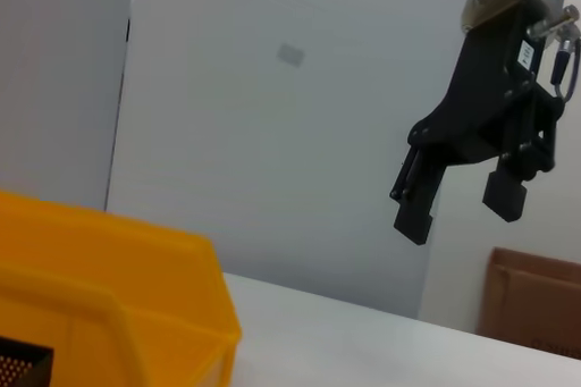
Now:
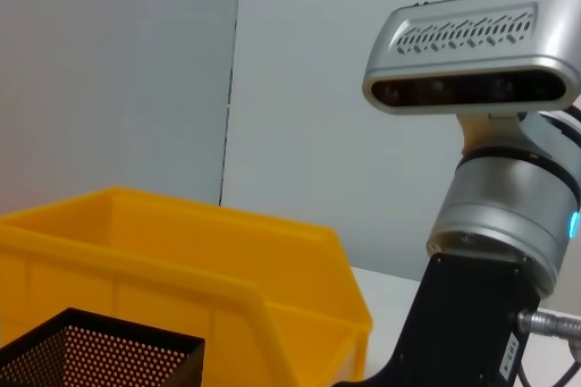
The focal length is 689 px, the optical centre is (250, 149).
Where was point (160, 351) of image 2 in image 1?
[6, 360]
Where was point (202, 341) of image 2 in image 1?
[51, 350]
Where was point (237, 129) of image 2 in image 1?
[126, 135]
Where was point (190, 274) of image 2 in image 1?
[48, 280]
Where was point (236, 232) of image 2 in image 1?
[109, 238]
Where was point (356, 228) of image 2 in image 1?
[241, 239]
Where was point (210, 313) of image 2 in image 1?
[68, 322]
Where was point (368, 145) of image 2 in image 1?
[256, 157]
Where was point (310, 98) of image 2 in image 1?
[201, 107]
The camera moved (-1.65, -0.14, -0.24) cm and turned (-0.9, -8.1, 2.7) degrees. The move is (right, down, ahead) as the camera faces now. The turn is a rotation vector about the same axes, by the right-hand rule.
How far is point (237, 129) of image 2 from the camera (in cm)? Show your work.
In image 1: (126, 135)
Lens distortion: small
Corrected for the turn = (126, 135) rotated by (0.9, 8.1, -2.7) degrees = (224, 128)
Shift in x = 224 − 237 = -13 px
Pixels from centre = 224 − 250 = -26 px
Depth = (focal length × move right − pixels from centre × move ahead) ÷ shift = (689 × (-1.65) − (-26) × (-0.24)) ÷ (-13) = (-1136.85 − 6.24) ÷ (-13) = -1143.09 ÷ (-13) = 87.9 cm
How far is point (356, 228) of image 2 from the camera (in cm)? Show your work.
In image 1: (241, 239)
Lens distortion: small
Corrected for the turn = (241, 239) rotated by (0.9, 8.1, -2.7) degrees = (343, 227)
Shift in x = 343 − 356 = -13 px
Pixels from centre = 343 − 250 = 93 px
Depth = (focal length × move right − pixels from centre × move ahead) ÷ shift = (689 × (-1.65) − 93 × (-0.24)) ÷ (-13) = (-1136.85 − (-22.32)) ÷ (-13) = -1114.53 ÷ (-13) = 85.7 cm
